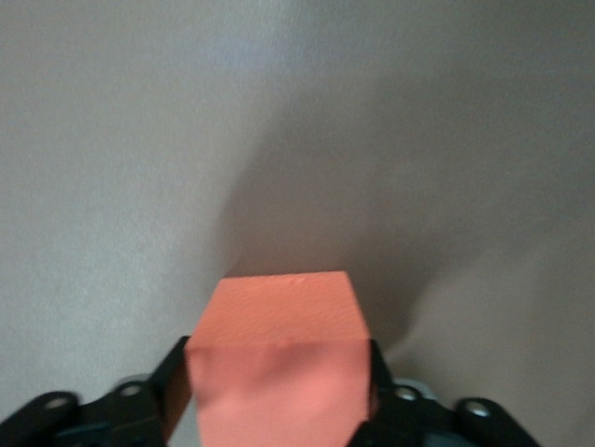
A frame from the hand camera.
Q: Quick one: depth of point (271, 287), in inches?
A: roughly 6.1 in
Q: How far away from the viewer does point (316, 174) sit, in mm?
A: roughly 159 mm
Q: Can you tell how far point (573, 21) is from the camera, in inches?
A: roughly 5.7 in
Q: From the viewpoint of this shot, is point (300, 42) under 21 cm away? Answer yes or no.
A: yes
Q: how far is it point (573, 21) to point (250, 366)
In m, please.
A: roughly 0.183 m
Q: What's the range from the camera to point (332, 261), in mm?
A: roughly 168 mm
